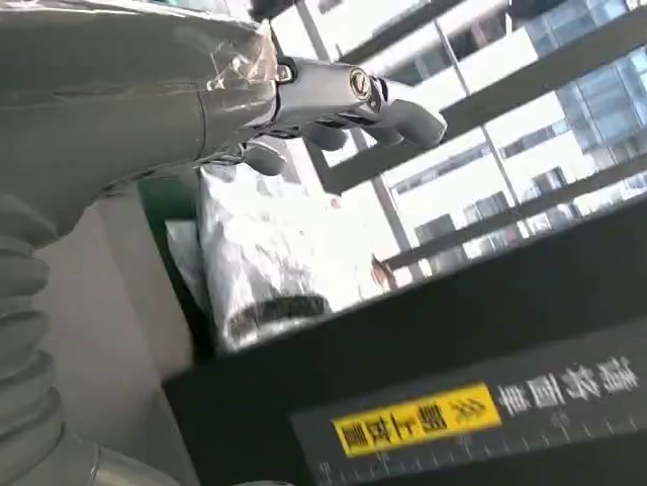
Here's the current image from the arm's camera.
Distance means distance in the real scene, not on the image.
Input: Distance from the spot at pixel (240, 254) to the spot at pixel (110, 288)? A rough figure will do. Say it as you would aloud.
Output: ten centimetres
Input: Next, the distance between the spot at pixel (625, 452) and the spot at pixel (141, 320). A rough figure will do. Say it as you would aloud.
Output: twenty-eight centimetres
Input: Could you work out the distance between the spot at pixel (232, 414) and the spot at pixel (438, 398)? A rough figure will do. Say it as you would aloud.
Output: thirteen centimetres
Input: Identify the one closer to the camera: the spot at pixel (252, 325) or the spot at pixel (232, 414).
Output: the spot at pixel (232, 414)
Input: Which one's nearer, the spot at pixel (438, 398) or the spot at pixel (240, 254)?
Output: the spot at pixel (438, 398)
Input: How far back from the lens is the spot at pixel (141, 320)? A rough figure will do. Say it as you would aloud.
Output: thirty centimetres
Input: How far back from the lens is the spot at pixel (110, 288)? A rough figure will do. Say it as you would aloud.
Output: twenty-nine centimetres
